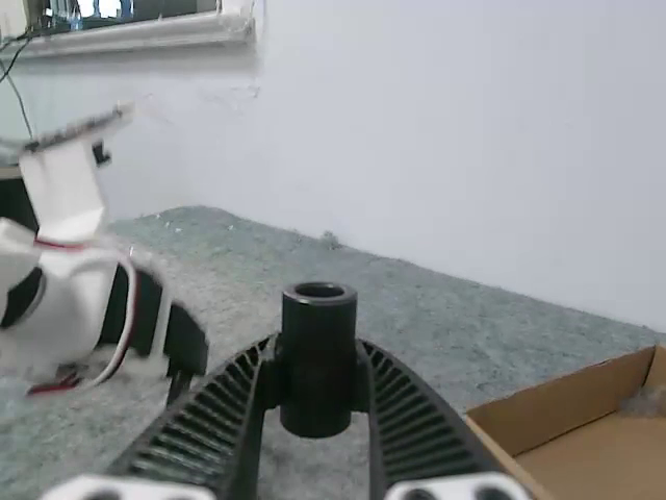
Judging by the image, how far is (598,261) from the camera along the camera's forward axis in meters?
0.433

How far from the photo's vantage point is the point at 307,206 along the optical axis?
65.1cm

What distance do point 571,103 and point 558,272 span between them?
157 millimetres

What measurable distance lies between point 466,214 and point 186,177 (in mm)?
509

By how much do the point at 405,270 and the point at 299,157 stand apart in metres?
0.222

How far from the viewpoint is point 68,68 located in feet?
3.200

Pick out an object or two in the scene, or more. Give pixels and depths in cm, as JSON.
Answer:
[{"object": "black sleeve", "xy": [319, 344], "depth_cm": 11.4}]

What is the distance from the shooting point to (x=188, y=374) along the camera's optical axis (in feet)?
0.691

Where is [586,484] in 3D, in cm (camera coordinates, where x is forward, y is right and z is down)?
(25.2, 13.1, 12.6)

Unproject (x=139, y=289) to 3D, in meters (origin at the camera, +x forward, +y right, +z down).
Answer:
(0.177, -0.076, 0.014)

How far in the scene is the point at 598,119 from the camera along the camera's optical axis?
405mm

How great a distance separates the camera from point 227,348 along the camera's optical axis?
0.362 meters

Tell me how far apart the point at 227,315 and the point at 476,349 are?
21.5 centimetres

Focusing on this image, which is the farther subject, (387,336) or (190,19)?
(190,19)

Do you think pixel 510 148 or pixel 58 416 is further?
pixel 510 148

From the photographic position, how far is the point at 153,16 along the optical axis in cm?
74.7

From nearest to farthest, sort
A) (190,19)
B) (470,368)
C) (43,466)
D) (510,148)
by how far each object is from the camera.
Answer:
(43,466)
(470,368)
(510,148)
(190,19)

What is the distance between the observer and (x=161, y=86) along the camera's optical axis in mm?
783
